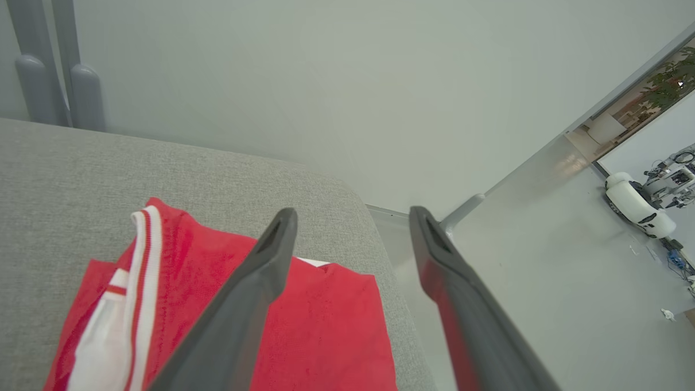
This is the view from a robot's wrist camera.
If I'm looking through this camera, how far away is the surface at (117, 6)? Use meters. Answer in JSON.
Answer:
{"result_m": 0.389}
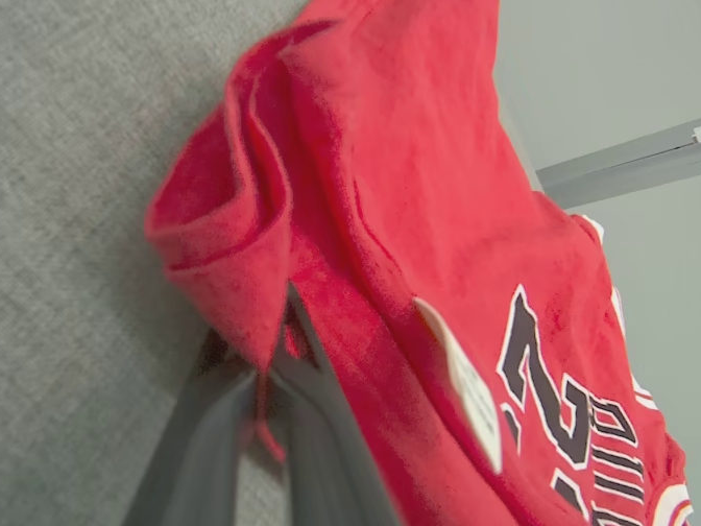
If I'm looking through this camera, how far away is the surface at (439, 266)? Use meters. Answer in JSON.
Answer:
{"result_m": 0.172}
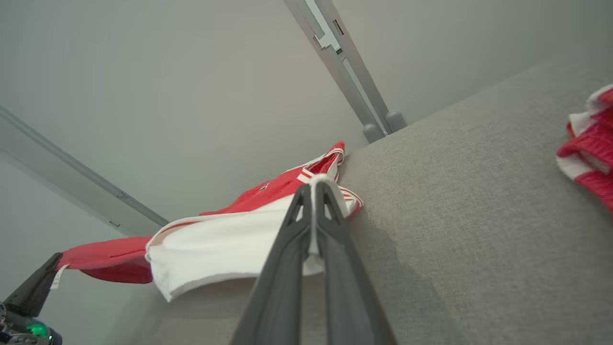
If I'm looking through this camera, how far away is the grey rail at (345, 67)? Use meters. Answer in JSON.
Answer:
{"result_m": 0.571}
